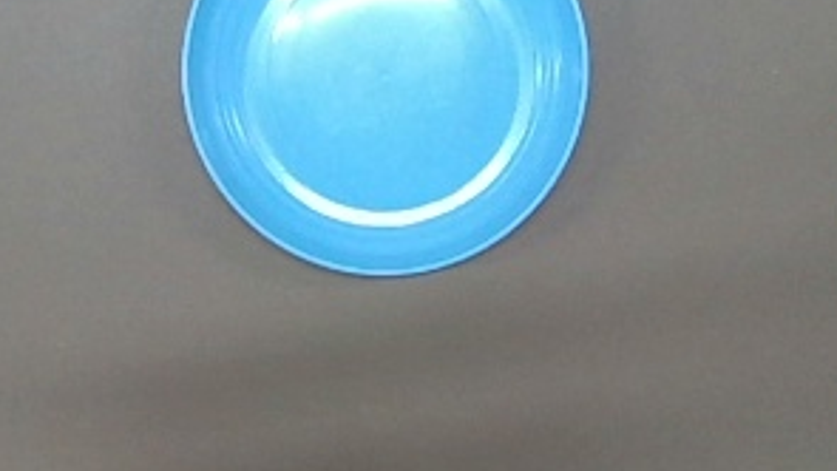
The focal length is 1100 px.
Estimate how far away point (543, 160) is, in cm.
55.2
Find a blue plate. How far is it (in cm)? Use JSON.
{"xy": [390, 38], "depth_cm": 55.1}
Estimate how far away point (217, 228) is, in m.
0.572
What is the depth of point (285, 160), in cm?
56.0
